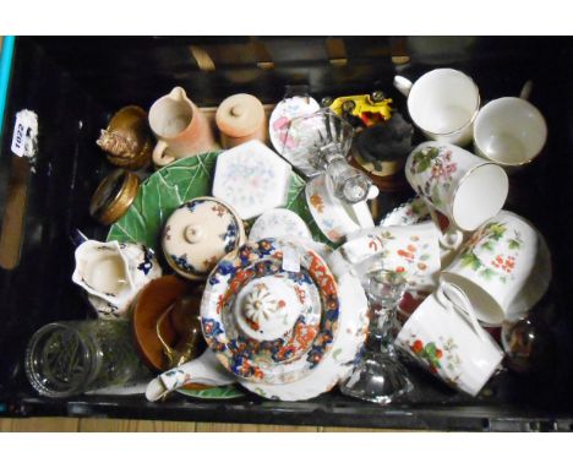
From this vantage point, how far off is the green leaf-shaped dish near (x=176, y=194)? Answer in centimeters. 108.4 centimeters
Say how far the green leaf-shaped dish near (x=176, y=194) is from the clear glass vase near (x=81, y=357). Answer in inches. 8.9 inches
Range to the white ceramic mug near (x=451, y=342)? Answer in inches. 36.5 inches
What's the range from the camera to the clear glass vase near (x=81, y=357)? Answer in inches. 37.4 inches
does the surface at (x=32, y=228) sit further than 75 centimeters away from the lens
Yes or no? yes
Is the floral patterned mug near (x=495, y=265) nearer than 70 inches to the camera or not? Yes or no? yes
